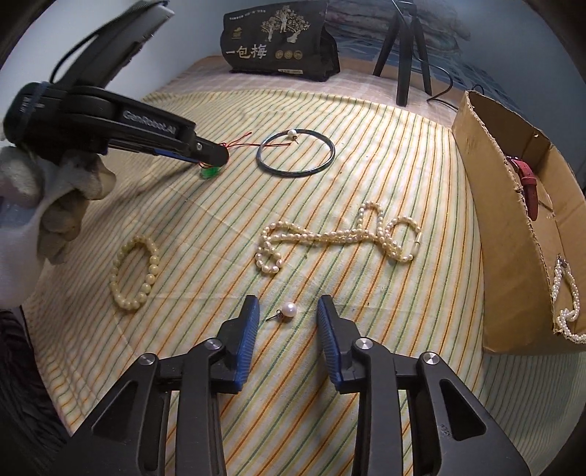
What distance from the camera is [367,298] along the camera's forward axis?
120 mm

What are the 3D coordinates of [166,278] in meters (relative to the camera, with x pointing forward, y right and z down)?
(0.141, -0.086, 0.025)

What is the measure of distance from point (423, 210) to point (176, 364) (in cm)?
17.4

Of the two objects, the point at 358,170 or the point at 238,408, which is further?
the point at 358,170

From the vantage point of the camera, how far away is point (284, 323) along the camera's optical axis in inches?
4.71

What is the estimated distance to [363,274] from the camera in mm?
128

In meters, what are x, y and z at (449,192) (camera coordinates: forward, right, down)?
(0.150, 0.136, -0.043)

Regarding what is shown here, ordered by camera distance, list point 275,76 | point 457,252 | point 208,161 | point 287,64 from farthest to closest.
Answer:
point 275,76 → point 287,64 → point 208,161 → point 457,252

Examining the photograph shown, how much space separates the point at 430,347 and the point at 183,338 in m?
0.147

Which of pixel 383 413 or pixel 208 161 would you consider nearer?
pixel 383 413

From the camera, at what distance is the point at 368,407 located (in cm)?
4.8

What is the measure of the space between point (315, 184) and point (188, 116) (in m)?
0.235

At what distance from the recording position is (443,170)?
0.538 ft

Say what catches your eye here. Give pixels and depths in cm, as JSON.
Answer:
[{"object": "pearl earring", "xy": [287, 309], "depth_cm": 12.1}]

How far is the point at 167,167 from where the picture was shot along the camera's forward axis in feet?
0.674

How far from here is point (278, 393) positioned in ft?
0.329

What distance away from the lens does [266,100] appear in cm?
25.7

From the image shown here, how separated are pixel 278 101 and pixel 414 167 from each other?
7.46 inches
